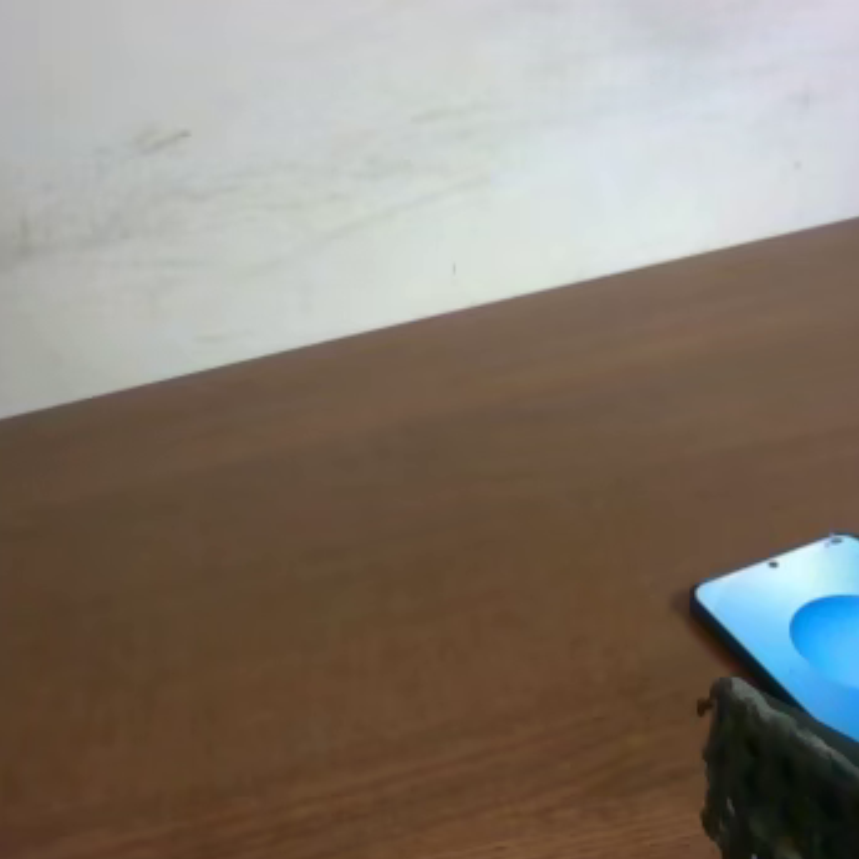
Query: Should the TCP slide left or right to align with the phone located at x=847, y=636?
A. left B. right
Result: B
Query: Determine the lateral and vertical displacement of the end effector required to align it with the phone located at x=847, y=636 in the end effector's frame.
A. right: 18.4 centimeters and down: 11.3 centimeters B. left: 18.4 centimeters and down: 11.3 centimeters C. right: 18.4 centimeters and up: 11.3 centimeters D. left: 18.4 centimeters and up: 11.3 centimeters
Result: A
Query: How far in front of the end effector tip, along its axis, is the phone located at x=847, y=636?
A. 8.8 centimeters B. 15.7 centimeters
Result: B
